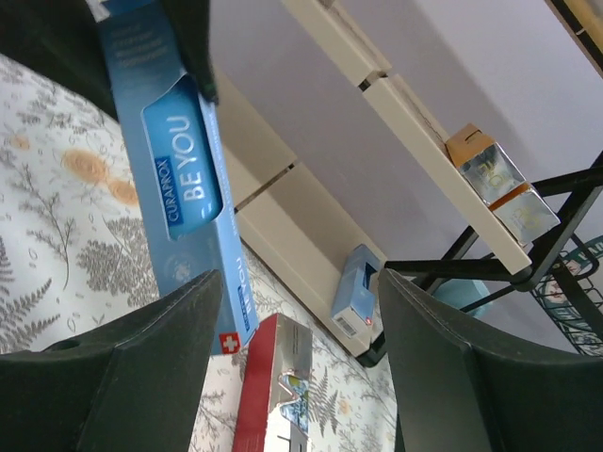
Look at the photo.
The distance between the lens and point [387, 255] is 707 mm.
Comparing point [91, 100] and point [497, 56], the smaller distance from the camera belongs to point [91, 100].
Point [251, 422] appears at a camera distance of 287 mm.
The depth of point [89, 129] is 370 mm.
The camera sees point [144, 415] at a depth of 81 mm.
